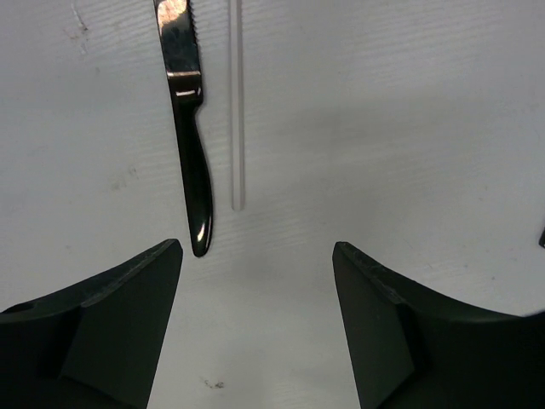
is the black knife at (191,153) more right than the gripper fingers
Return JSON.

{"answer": false}

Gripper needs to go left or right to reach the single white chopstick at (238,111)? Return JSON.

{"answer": "left"}

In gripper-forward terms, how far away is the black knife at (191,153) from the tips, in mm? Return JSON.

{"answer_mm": 73}

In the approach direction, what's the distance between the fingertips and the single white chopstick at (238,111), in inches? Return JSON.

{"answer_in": 3.4}

